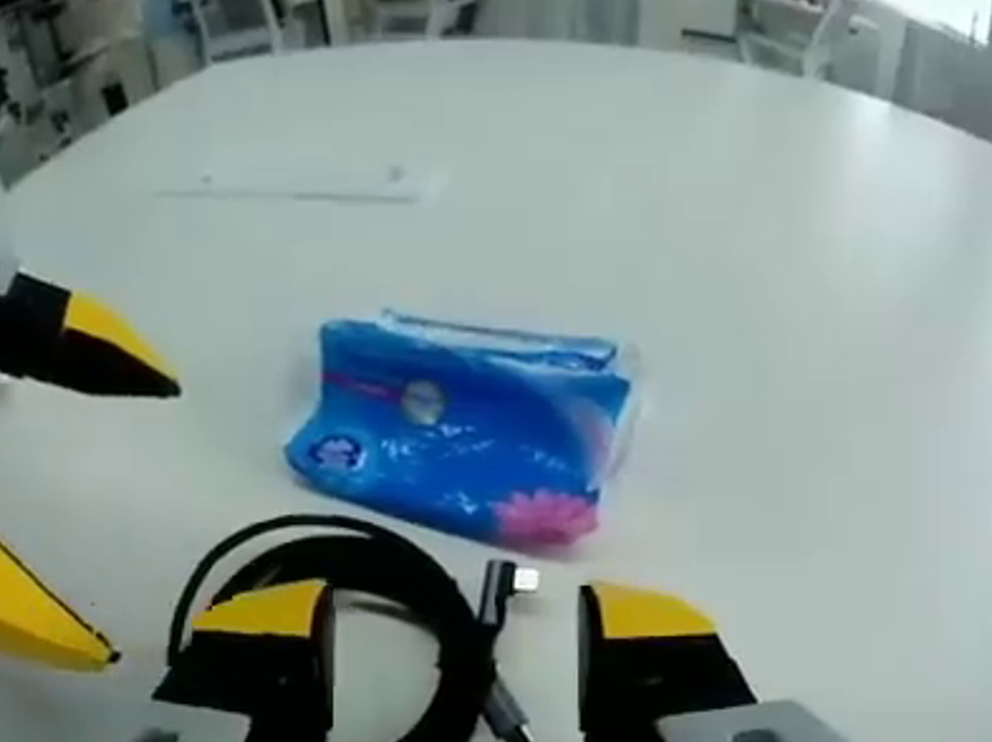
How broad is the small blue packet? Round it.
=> Approximately 0.13 m.
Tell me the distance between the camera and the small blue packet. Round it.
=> Approximately 0.22 m.
